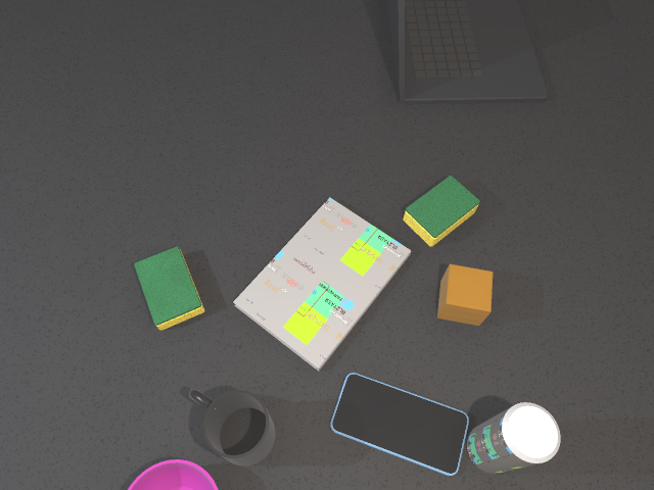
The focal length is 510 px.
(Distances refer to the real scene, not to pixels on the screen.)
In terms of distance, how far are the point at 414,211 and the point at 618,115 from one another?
404 millimetres

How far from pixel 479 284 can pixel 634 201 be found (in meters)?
0.308

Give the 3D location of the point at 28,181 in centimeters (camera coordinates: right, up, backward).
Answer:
(-43.4, 9.3, -74.6)

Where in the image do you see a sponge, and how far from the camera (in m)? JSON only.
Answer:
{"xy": [440, 210], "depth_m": 0.695}

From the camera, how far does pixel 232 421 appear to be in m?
0.591

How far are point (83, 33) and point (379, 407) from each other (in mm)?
793

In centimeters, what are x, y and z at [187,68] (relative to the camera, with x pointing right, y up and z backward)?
(-23.2, 29.3, -85.5)

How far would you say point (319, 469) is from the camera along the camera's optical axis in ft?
1.880

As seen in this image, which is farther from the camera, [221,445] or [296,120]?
[296,120]

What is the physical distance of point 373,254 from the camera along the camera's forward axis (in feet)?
2.246

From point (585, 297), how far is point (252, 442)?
0.459 m

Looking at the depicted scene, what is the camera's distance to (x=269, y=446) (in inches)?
21.97

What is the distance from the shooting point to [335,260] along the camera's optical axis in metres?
0.679

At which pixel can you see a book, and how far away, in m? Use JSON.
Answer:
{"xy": [322, 282], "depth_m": 0.665}

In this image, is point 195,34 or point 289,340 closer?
point 289,340

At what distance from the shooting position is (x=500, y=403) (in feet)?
1.998

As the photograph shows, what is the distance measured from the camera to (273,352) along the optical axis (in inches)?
24.94

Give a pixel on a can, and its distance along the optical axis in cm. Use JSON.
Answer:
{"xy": [514, 439], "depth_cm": 46.4}

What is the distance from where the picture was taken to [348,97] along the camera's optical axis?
831 millimetres
